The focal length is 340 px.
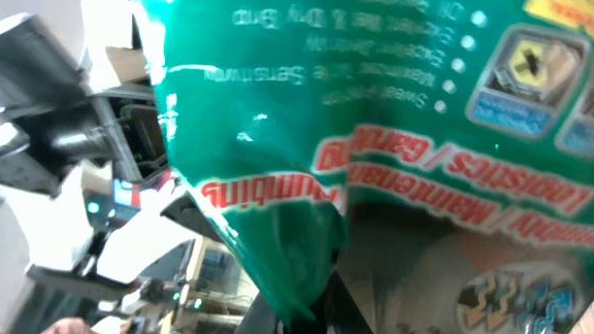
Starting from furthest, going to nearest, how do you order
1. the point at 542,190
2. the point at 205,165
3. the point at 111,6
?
1. the point at 111,6
2. the point at 542,190
3. the point at 205,165

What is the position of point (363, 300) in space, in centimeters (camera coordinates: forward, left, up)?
(9.4, -1.9, -3.8)

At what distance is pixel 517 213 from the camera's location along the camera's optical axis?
0.293ft

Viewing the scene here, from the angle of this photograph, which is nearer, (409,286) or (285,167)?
(285,167)

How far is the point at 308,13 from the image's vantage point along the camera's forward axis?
6.6cm

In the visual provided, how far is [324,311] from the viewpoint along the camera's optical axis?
0.073m

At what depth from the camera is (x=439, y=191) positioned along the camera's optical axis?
8.6 cm

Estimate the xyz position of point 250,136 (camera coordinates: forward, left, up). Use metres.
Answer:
(0.066, 0.009, 0.006)

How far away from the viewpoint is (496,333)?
0.100 meters

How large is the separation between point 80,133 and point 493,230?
310mm

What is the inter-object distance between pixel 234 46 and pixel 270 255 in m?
0.041

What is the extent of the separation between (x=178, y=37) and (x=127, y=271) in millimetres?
479

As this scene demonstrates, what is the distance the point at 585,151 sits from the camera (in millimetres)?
85

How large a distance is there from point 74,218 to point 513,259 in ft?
1.497

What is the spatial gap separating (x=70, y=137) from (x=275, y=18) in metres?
0.296

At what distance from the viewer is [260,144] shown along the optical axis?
6.7 cm

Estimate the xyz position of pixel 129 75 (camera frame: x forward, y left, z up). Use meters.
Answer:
(0.241, 0.120, 0.065)

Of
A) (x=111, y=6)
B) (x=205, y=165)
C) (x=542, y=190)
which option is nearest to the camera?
(x=205, y=165)

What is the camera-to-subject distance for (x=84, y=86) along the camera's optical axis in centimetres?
28.4

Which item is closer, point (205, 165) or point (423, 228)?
point (205, 165)

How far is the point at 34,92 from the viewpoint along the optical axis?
26.4 cm

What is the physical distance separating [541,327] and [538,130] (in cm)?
6.3

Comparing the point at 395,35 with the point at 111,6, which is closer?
the point at 395,35
